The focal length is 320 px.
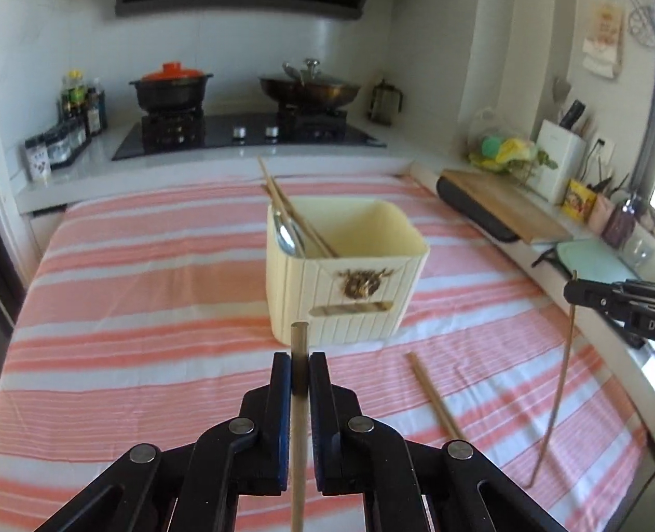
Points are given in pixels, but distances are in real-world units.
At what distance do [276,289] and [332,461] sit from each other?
268mm

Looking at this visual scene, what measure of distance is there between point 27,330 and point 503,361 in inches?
25.58

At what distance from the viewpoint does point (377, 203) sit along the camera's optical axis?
40.8cm

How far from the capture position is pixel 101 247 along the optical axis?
43.7cm

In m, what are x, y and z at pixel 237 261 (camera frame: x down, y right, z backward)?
(-0.007, -0.132, -0.460)

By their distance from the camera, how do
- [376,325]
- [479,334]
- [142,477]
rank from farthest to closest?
[479,334]
[376,325]
[142,477]

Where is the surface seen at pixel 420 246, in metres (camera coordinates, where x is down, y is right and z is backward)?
(-0.022, 0.103, -0.344)

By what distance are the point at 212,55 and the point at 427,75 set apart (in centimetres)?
78.3

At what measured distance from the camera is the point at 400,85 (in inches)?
44.51

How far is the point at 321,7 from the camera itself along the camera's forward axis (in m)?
0.886

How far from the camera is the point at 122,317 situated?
33.6 centimetres

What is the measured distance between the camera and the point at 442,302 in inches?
17.94

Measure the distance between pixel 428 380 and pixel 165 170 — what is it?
24.71 inches

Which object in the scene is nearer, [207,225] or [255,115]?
[207,225]

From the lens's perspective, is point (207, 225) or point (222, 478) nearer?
point (222, 478)

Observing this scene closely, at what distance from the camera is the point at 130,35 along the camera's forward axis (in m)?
0.744

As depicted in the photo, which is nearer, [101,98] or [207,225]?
[207,225]

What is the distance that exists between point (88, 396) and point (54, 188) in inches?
21.14

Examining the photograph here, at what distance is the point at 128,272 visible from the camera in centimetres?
40.1

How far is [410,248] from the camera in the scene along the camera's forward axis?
1.192 feet

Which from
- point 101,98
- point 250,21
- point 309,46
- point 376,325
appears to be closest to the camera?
point 376,325

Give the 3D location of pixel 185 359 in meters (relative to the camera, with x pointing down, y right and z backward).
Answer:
(0.101, -0.153, -0.313)

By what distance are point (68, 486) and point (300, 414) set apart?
27.0cm
